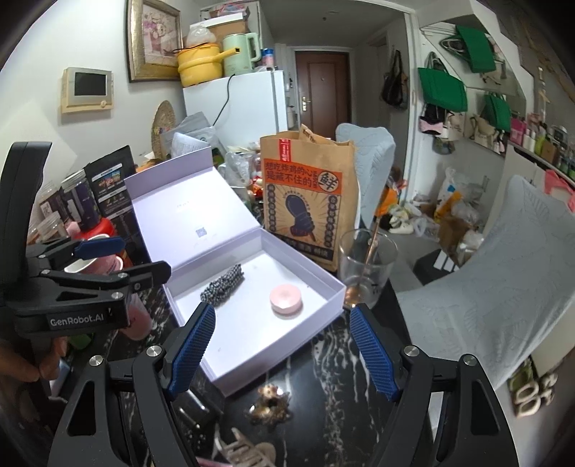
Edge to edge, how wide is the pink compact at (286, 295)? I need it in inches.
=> My estimate is 1.9 in.
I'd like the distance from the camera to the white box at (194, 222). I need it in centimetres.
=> Somewhere near 41.2 cm.
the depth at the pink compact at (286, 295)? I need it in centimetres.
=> Approximately 34.0 cm.
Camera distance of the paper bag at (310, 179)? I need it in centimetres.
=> Roughly 32.8 cm from the viewpoint.
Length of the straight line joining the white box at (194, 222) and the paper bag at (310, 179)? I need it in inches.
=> Somewhere around 9.4 in.
